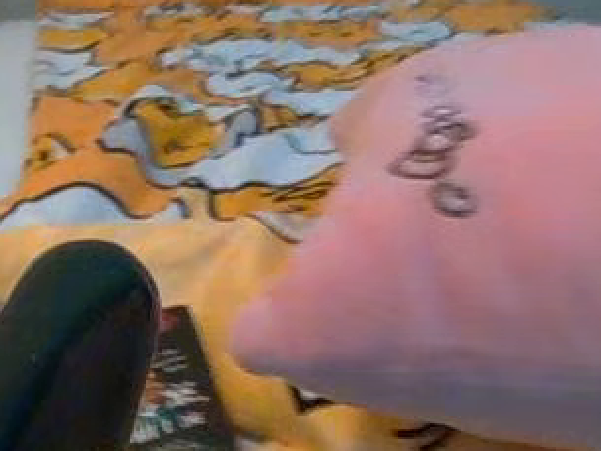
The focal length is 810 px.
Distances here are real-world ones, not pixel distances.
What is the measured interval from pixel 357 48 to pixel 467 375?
0.819 meters

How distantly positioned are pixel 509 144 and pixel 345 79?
641mm

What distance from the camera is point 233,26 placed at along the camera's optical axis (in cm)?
111.3

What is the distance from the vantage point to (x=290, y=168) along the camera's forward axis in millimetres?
639

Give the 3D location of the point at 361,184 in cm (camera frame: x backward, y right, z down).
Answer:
(-25.0, 1.9, -1.3)

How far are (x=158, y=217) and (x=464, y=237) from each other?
341mm

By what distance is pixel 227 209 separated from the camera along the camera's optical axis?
1.817 ft

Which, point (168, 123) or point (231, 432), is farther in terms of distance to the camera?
point (168, 123)

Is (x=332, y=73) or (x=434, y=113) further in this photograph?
(x=332, y=73)

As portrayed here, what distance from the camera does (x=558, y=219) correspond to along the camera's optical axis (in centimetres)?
22.3

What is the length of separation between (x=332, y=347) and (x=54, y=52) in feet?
2.893

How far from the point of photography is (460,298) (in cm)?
21.9

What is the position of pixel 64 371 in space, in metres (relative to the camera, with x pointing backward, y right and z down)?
(-0.073, -0.021, 0.013)

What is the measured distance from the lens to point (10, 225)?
49.6 centimetres

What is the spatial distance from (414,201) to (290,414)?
131 mm

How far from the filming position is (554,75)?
0.903 ft

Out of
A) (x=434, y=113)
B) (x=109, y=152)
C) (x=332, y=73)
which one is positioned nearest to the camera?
(x=434, y=113)

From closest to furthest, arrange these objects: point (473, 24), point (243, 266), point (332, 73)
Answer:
point (243, 266)
point (332, 73)
point (473, 24)

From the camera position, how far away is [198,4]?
1258 millimetres

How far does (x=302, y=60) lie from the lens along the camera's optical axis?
951 mm

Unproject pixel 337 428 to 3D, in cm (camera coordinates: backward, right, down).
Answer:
(-31.8, 1.5, 8.1)

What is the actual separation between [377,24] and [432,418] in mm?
955

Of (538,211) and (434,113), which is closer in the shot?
(538,211)
